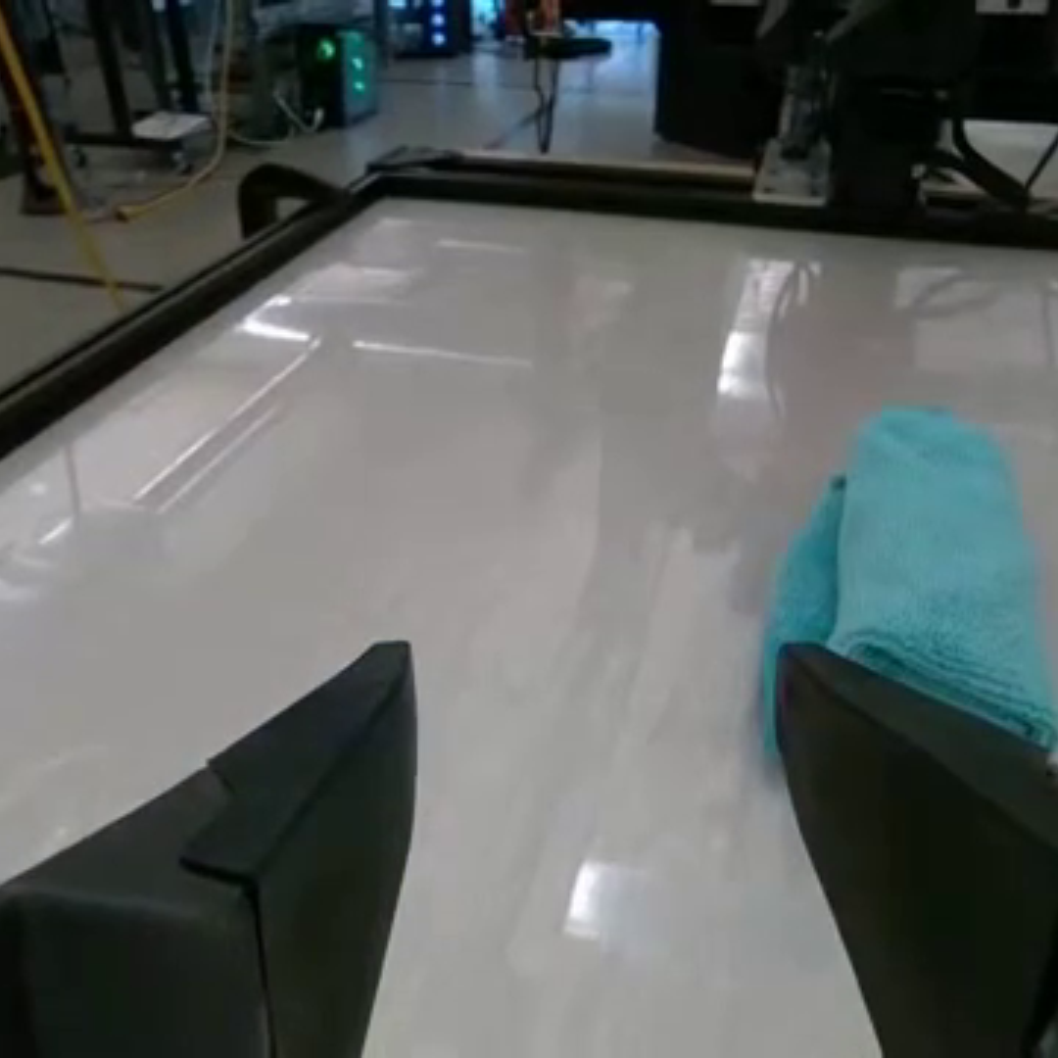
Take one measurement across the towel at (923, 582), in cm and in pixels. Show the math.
Physical size ~ 7.6 cm
Edge pixels: (773, 590), (1040, 576)
Size in the image = sqrt((1040 - 773)**2 + (590 - 576)**2) = 267 px
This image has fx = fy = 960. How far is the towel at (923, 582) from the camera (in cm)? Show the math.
Distance = focal length * physical size / size in the image = 960 * 7.6 / 267 = 27.3 cm
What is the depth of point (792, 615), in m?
0.290
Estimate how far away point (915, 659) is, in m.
0.247
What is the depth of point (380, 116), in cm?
407.7
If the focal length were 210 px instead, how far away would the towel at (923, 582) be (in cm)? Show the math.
Distance = focal length * physical size / size in the image = 210 * 7.6 / 267 = 6.0 cm
